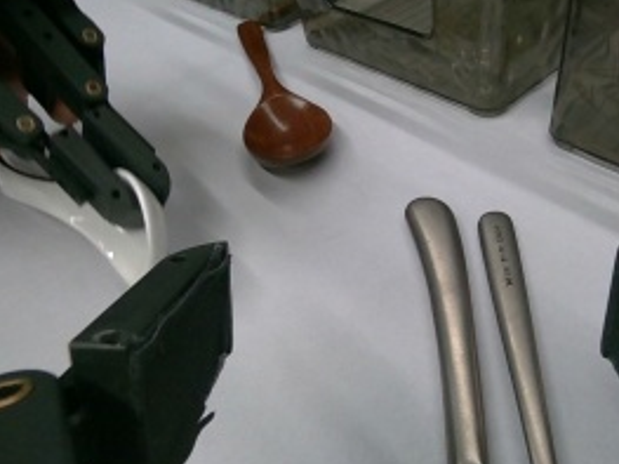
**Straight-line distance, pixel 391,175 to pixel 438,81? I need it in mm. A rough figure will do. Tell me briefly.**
About 62 mm, straight-line.

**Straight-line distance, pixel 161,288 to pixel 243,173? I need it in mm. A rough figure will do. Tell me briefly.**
About 172 mm, straight-line.

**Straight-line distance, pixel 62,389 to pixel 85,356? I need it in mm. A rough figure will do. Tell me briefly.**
About 5 mm, straight-line.

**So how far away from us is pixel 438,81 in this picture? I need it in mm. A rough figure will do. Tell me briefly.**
Approximately 248 mm.

